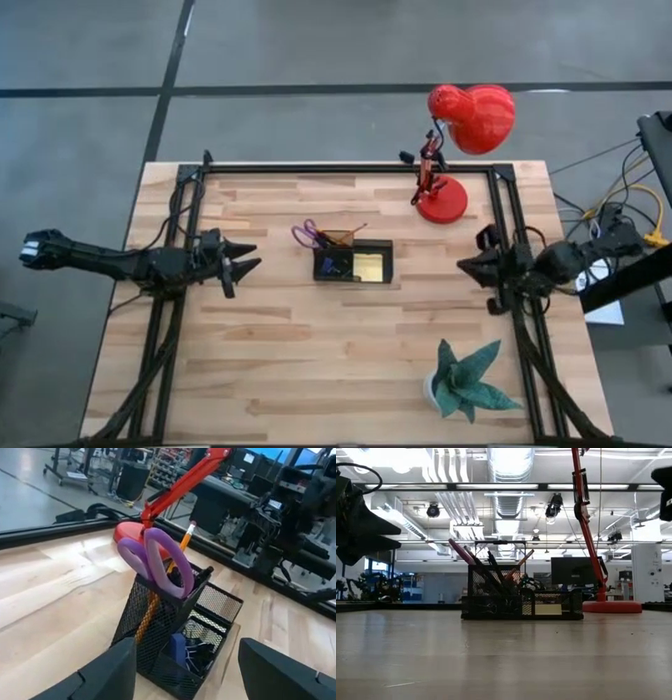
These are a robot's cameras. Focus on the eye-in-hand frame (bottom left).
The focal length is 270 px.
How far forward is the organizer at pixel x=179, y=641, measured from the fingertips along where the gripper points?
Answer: 17.9 centimetres
